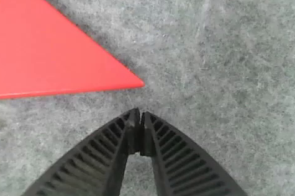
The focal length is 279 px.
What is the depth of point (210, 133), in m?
0.140
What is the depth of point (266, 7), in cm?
15.1
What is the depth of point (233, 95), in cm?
14.3
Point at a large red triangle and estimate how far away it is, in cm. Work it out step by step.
Position in the image: (38, 48)
Endpoints: (2, 98), (67, 19)
Size in the image = √((67 − 2)² + (98 − 19)²) = 102 px
Physical size ≈ 4.4 cm
Depth = focal length × physical size ÷ size in the image = 279 × 4.4 ÷ 102 = 12.0 cm
